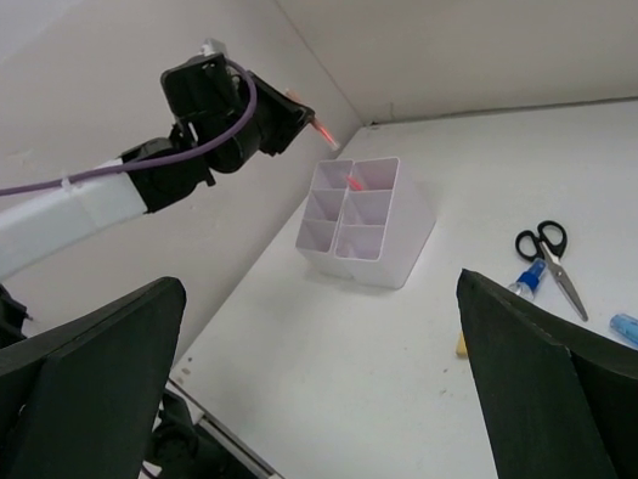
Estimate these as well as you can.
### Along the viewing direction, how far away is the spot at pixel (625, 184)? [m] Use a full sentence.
Measured from the camera, the spot at pixel (625, 184) is 0.601 m away.

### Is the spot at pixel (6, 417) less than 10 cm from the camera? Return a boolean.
true

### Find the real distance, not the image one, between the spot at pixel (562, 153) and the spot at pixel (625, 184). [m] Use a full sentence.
As the crow flies, the spot at pixel (562, 153) to the spot at pixel (625, 184) is 0.121 m.

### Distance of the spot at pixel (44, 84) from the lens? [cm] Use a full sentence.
The distance from the camera to the spot at pixel (44, 84) is 77.5 cm.

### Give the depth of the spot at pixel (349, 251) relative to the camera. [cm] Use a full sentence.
The distance between the lens and the spot at pixel (349, 251) is 76.8 cm.

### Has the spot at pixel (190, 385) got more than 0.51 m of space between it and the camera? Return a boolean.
true

